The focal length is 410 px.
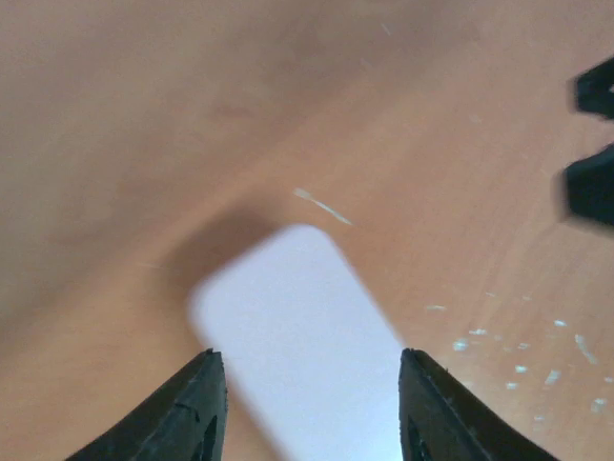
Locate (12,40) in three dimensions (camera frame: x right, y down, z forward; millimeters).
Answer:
(-143, -92, 195)

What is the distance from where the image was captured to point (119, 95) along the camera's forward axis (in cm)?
20.6

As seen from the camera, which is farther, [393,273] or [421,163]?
[421,163]

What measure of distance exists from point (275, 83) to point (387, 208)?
9.7 centimetres

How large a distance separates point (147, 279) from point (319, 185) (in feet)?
0.33

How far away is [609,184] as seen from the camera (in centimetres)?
10.0

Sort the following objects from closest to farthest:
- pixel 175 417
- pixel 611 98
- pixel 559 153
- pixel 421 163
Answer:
pixel 175 417
pixel 611 98
pixel 421 163
pixel 559 153

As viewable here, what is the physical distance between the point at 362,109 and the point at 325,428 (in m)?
0.18

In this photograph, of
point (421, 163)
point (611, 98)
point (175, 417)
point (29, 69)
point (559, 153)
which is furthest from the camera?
point (559, 153)

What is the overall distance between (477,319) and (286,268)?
0.433 feet

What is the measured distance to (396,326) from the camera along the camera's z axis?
224 millimetres

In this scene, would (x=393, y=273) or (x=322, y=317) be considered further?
(x=393, y=273)

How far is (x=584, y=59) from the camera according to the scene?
338mm

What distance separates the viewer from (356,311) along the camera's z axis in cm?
18.1

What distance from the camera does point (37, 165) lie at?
0.19 meters

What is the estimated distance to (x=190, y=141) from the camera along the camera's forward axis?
21.2 centimetres

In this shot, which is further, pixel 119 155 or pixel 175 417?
pixel 119 155

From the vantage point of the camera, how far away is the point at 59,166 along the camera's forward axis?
189mm

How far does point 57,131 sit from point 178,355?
0.393 feet

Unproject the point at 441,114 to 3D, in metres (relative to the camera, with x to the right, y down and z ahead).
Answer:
(0.089, -0.077, 0.272)

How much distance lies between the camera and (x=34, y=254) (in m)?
0.18

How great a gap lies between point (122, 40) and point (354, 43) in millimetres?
139

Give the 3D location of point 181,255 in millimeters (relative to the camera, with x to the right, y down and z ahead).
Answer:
(-60, 12, 197)
